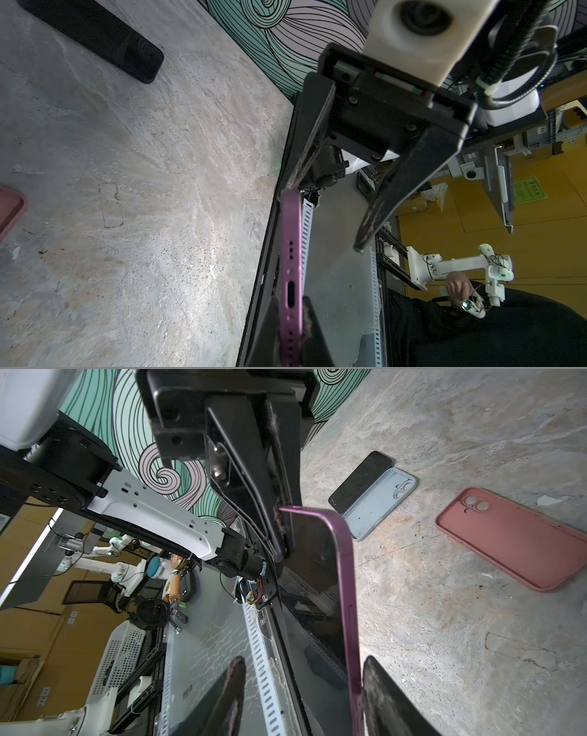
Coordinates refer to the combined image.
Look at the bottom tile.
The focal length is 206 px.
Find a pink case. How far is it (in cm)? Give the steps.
Pixel: (508, 537)
Edges: (499, 568), (526, 507)
Size in pixels = sqrt((526 - 499)^2 + (568 - 507)^2) = 67 px
True size: about 8.5 cm
Depth = focal length * true size / size in pixels = 206 * 8.5 / 67 = 26.1 cm
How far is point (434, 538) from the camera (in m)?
0.323
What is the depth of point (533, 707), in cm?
20.4
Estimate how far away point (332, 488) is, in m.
0.512
